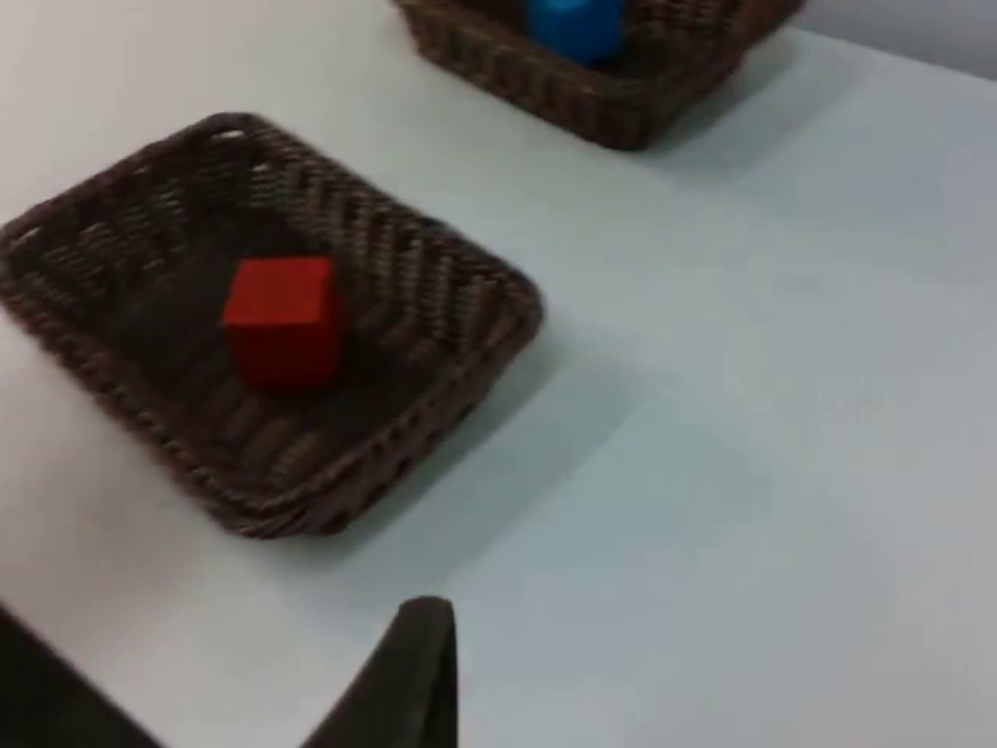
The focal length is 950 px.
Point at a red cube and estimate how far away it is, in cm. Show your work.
Position in the image: (282, 320)
Edges: (280, 257), (285, 389)
Apparent span = sqrt((285 - 280)**2 + (389 - 257)**2) = 132 px
Actual span ~ 7.1 cm
Distance from the camera = focal length * actual span / apparent span = 950 * 7.1 / 132 = 51.1 cm
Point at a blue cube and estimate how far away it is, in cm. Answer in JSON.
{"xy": [575, 25], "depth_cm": 66.9}
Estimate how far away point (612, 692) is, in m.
0.403
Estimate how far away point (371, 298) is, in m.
0.561
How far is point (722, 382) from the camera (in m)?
0.514
